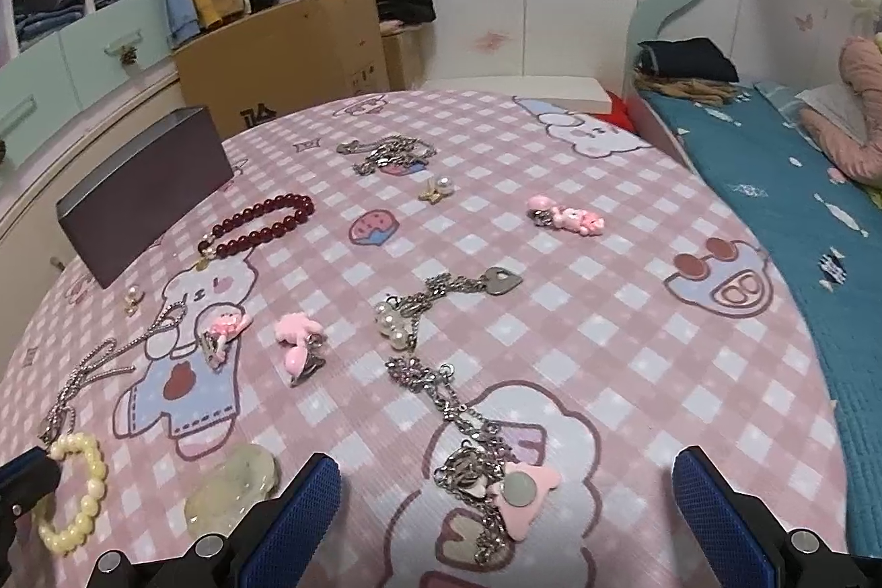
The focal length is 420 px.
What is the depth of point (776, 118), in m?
1.046
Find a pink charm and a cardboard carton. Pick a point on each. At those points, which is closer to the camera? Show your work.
Pink charm: pixel (526, 486), depth ≈ 11.3 cm
Cardboard carton: pixel (305, 52), depth ≈ 62.6 cm
Compare the depths: 11.3 < 62.6
Answer: pink charm
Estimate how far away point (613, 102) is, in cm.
122.6
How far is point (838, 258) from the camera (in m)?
0.605
